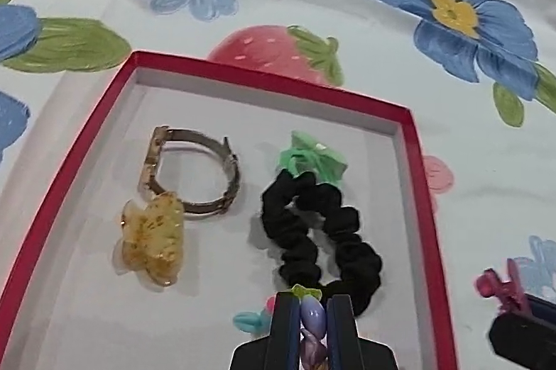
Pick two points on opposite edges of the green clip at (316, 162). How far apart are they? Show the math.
Real size ≈ 4.2 cm
Opposite edges: (284, 148), (343, 174)
Size in the image = √((343 - 284)² + (174 - 148)²) = 64 px
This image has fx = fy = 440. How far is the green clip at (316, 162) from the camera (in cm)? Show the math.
Depth = focal length · real size / size in the image = 440 · 4.2 / 64 = 28.9 cm
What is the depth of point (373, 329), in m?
0.23
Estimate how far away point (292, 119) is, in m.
0.32
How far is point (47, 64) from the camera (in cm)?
26.5
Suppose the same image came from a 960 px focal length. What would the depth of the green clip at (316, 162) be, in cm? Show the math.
Depth = focal length · real size / size in the image = 960 · 4.2 / 64 = 63.0 cm
